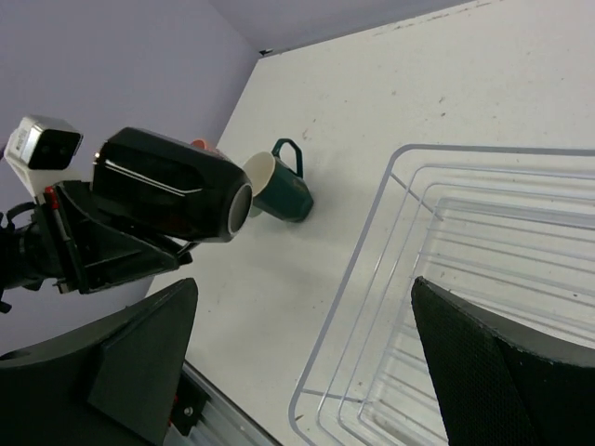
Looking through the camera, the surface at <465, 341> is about 9.6 cm away.
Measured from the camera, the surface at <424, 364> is 39.6 cm away.
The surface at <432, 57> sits 56.3 cm from the camera.
